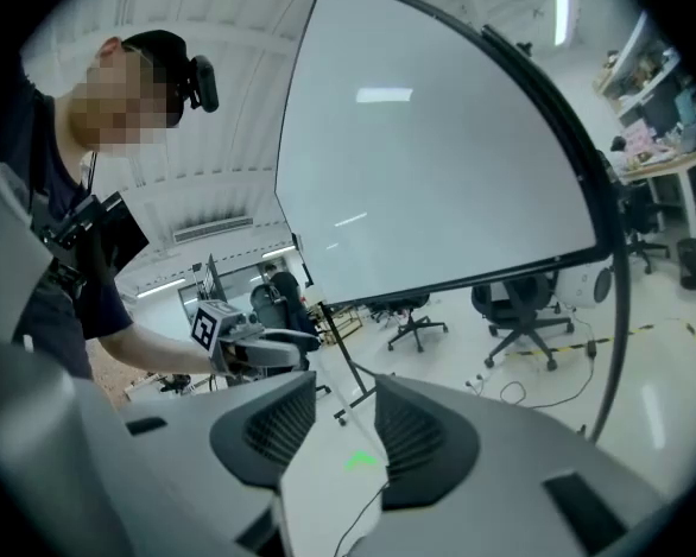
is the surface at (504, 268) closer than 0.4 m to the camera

yes

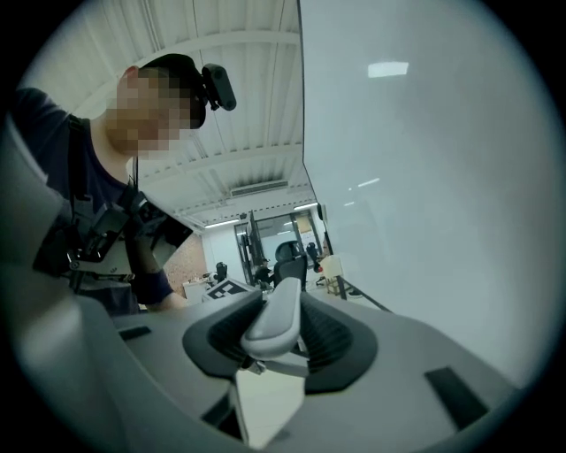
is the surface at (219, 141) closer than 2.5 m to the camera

yes

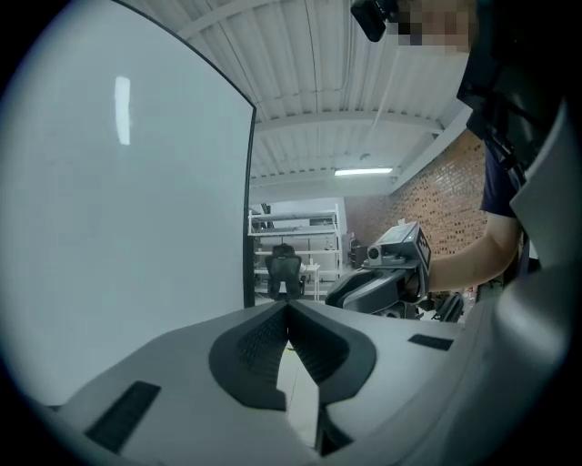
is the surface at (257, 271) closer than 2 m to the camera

no

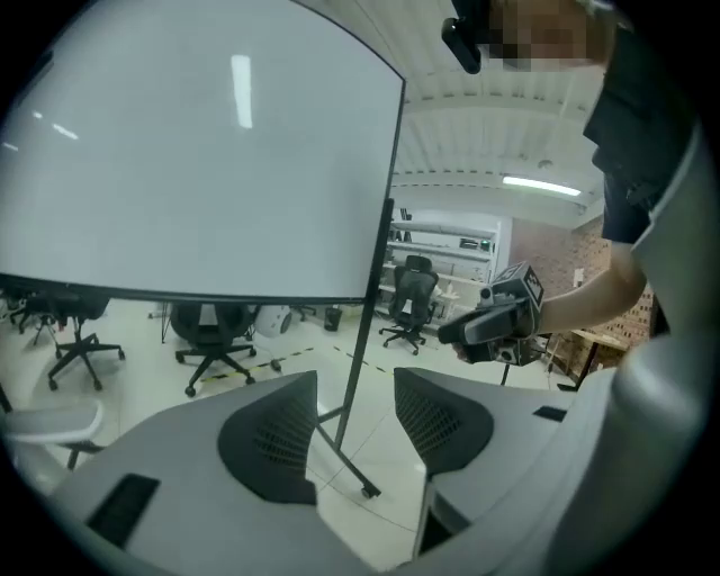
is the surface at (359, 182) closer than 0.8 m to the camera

yes

